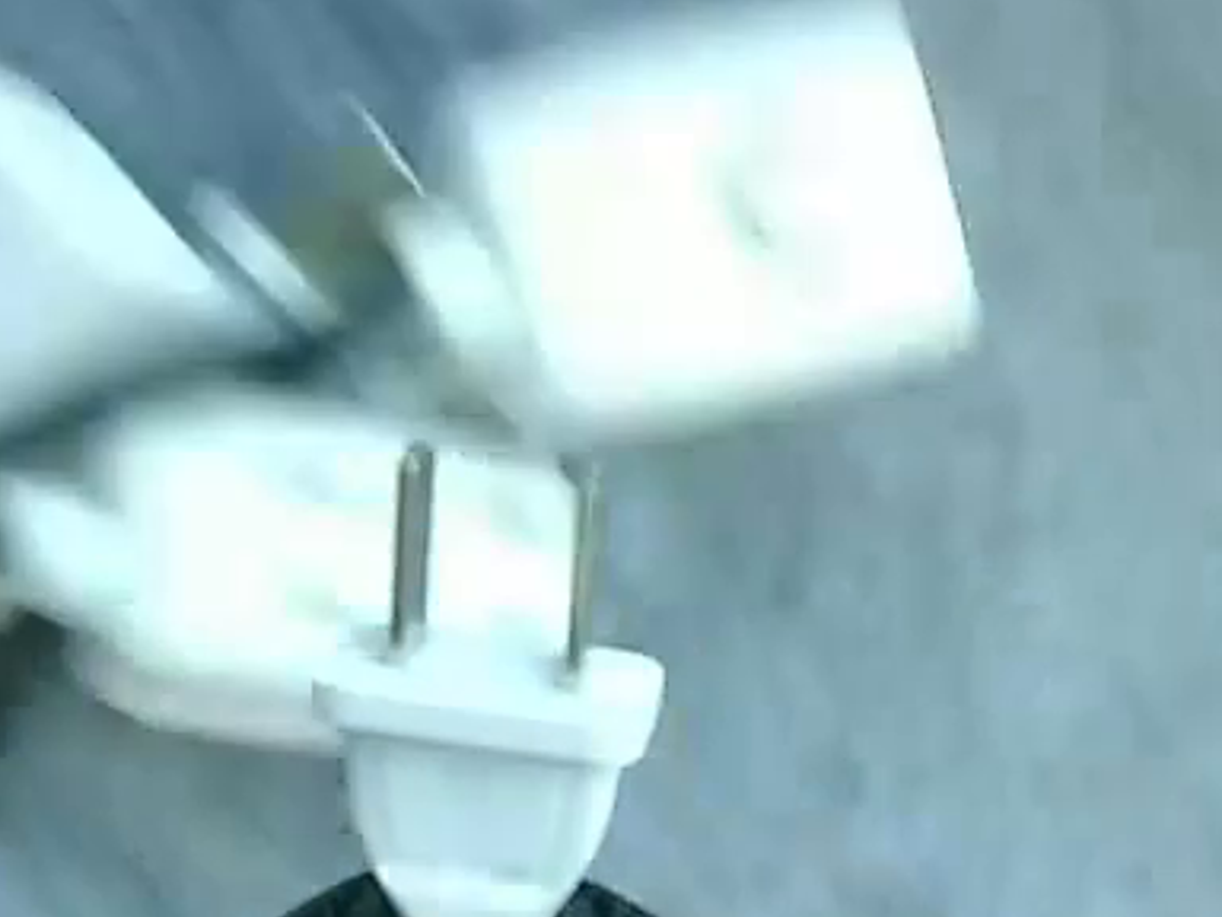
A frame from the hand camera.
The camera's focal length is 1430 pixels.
Q1. Could you tell me the width of the white plastic outlet block at pixel (x=701, y=234)? Use centimeters.
A1. 5.4

Q2. Say the depth of the white two-prong plug. Use centimeters.
A2. 12.0

Q3. From where this photo was taken, how far away is the white plastic outlet block at pixel (x=701, y=234)? Use centimeters.
A3. 13.9

